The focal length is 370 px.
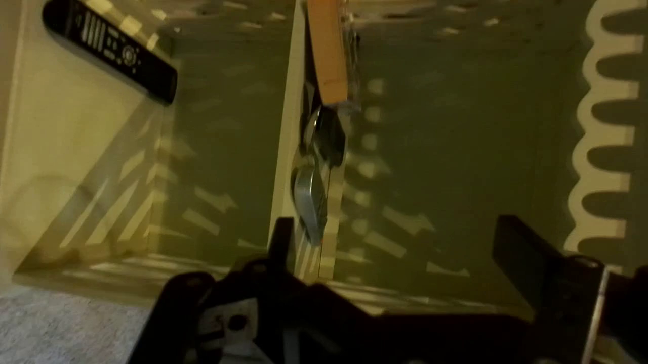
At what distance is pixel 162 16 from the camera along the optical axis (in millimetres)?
568

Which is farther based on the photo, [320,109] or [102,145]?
[102,145]

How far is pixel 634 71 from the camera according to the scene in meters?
0.320

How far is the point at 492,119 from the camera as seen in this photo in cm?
54.4

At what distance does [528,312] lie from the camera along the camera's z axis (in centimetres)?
52.0

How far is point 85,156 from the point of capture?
50.8 cm

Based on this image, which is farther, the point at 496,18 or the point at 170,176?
the point at 170,176

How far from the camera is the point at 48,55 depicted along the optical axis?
44.0 cm

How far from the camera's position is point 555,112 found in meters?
0.524

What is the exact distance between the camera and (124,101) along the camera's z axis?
1.844 feet

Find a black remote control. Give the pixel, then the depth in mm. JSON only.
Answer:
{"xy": [112, 50], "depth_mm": 495}

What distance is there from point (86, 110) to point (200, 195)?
8.20 inches

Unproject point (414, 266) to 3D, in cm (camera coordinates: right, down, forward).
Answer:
(13.2, 12.3, 55.8)

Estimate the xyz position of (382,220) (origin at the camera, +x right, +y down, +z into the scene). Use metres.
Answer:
(0.086, 0.055, 0.571)

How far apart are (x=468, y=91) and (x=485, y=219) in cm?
19.1

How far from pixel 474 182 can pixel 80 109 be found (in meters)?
0.553

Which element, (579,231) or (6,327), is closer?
(579,231)

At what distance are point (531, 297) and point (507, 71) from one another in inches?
19.52
